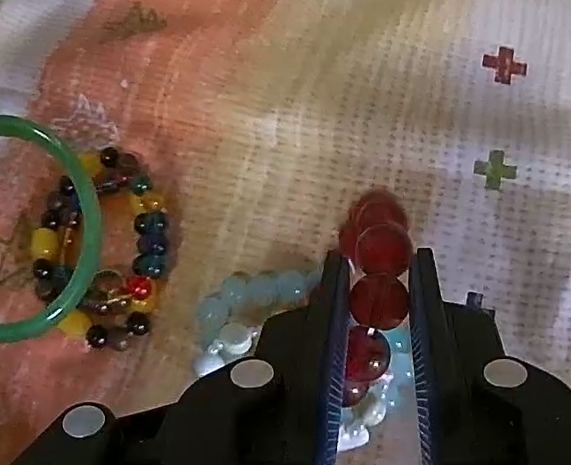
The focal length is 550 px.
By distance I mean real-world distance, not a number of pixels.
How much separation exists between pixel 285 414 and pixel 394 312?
0.177ft

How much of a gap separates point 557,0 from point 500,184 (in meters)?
0.113

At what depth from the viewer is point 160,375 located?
0.665ft

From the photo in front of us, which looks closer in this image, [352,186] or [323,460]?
[323,460]

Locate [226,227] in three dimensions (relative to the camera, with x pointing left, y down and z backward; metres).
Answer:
(0.024, -0.002, -0.220)

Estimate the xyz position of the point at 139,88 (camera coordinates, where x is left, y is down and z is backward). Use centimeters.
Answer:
(7.3, -6.7, -25.4)

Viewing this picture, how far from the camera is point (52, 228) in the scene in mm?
233

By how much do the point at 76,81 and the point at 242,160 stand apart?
108 millimetres

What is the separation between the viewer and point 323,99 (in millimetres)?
227

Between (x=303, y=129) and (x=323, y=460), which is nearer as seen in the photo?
(x=323, y=460)

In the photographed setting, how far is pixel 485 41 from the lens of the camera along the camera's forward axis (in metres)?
0.226

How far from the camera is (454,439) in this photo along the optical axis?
0.229ft

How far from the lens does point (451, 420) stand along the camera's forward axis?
7.3cm

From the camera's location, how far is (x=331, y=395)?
8.1 cm

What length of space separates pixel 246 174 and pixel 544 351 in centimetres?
13.6

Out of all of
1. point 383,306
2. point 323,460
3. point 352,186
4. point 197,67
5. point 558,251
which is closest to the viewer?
point 323,460

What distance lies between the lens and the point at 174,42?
10.23 inches

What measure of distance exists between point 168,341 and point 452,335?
0.142 meters

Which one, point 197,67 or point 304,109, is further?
point 197,67

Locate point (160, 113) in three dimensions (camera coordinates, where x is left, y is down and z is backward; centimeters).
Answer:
(5.9, -5.3, -24.7)

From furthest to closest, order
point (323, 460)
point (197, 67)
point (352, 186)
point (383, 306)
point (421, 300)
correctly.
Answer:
point (197, 67) → point (352, 186) → point (383, 306) → point (421, 300) → point (323, 460)

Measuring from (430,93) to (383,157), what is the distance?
3.7 cm

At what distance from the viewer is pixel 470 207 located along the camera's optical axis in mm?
200
